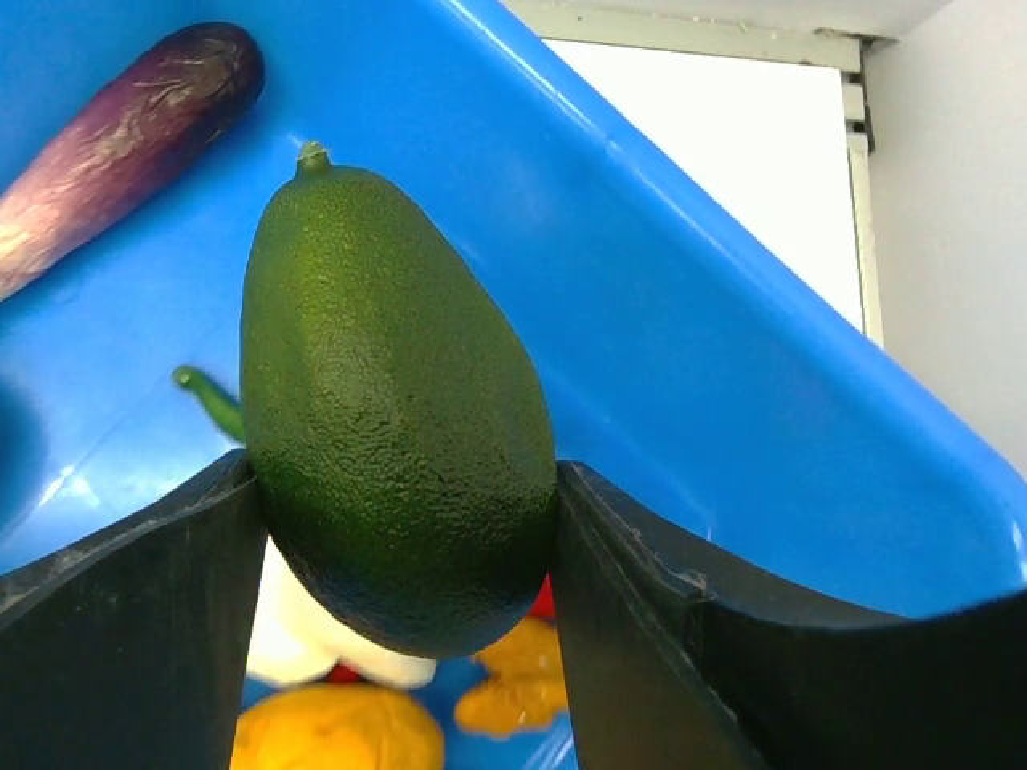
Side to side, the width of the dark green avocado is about five centimetres.
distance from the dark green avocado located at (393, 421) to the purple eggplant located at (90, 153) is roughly twenty-two centimetres
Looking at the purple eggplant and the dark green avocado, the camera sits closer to the dark green avocado.
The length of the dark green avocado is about eight centimetres.
